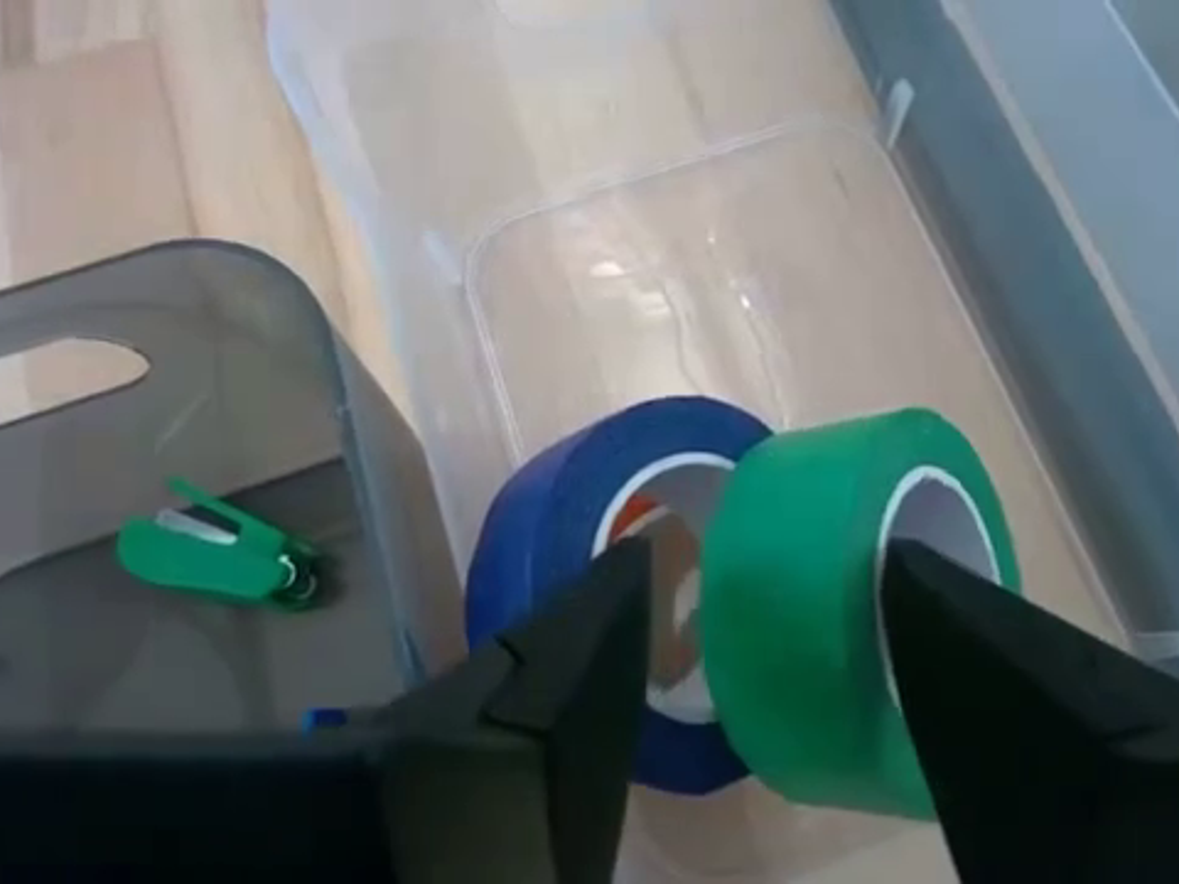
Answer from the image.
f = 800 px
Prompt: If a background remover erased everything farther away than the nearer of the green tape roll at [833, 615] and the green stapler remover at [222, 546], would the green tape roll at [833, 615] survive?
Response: yes

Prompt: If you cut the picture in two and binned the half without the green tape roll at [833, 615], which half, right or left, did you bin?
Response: left

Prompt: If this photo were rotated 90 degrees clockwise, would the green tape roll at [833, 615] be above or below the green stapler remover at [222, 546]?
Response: below

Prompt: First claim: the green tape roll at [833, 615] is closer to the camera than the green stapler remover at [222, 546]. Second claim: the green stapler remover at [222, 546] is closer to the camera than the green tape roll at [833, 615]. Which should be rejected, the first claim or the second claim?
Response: the second claim

